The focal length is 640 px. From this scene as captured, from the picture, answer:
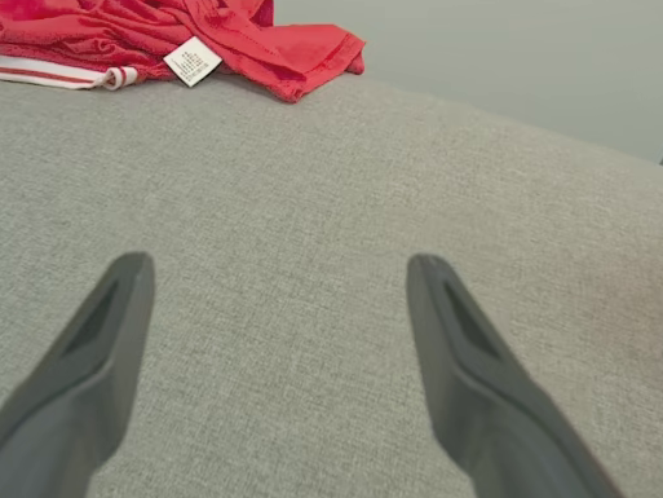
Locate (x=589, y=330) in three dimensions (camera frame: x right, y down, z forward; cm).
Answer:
(11.3, 3.6, 29.3)

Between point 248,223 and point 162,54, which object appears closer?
point 248,223

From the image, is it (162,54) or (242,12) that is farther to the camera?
(242,12)

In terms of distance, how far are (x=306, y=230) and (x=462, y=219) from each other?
88mm

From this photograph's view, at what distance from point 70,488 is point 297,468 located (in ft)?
0.49

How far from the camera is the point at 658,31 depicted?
722mm

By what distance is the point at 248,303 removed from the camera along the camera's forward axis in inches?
10.28

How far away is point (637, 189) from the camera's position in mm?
424

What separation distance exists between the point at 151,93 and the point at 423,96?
8.34 inches

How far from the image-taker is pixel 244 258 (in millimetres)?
281

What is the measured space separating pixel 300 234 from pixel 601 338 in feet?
0.46

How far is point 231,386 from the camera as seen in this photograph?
0.754 ft

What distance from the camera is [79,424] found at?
73mm

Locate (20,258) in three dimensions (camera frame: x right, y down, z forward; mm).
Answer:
(-132, 4, 254)

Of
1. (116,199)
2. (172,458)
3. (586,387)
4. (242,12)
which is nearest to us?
(172,458)

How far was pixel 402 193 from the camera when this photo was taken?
1.147 ft

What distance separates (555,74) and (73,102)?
0.59 metres

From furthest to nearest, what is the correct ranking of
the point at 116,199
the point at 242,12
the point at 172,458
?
the point at 242,12 > the point at 116,199 > the point at 172,458

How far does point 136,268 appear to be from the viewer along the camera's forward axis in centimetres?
9.5

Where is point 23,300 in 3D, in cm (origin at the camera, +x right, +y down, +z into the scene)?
(-12.2, 2.1, 23.8)

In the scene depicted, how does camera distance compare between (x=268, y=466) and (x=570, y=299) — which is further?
(x=570, y=299)

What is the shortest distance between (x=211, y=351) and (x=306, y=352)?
1.47 inches

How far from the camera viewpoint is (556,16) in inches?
28.98
